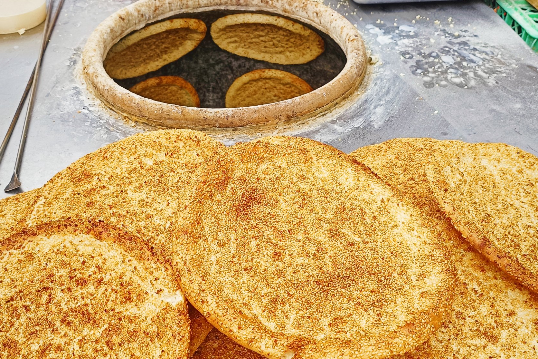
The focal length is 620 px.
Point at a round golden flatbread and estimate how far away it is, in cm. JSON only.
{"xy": [309, 256], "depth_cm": 66.6}
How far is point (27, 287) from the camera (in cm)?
66.1
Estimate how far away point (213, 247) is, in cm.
68.3
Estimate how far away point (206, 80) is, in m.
1.158
